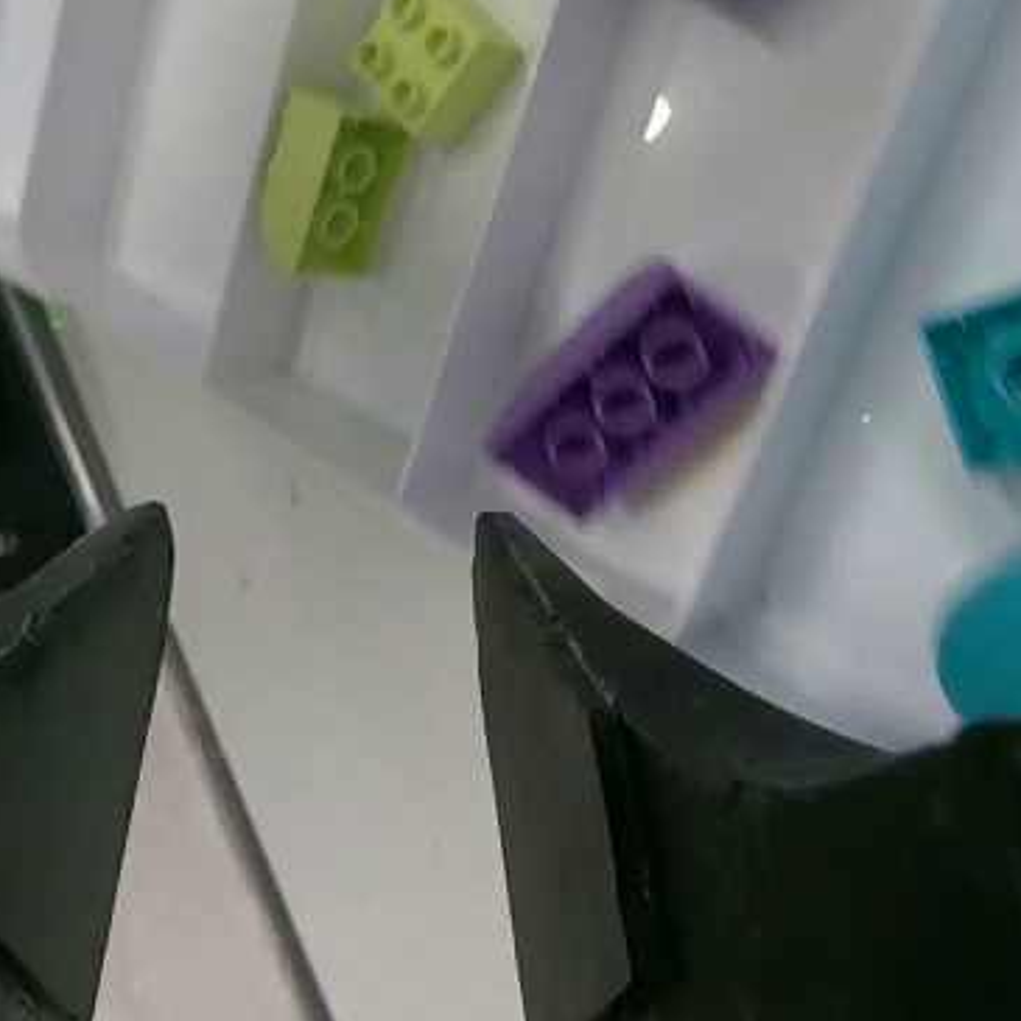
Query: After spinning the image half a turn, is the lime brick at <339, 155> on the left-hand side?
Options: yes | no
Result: no
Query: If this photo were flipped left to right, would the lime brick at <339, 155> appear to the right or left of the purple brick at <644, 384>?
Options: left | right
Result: right
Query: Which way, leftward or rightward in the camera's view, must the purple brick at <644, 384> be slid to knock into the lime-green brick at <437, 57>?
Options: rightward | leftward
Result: leftward
